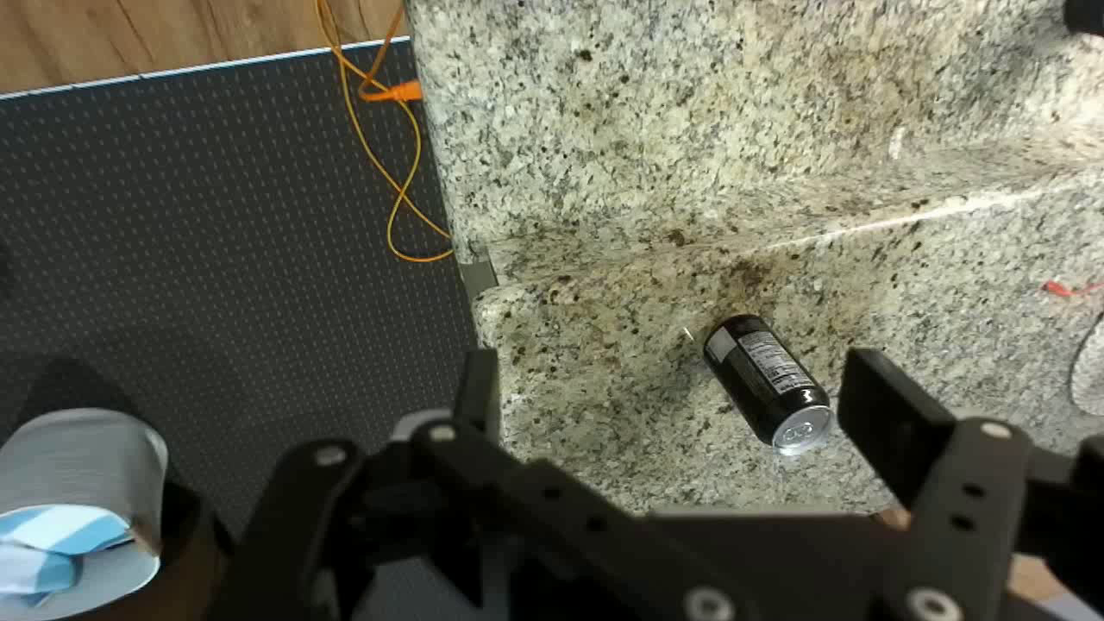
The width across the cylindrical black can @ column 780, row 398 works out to 62 mm.
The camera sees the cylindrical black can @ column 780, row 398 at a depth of 495 mm.
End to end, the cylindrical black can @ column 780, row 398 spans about 125 mm.
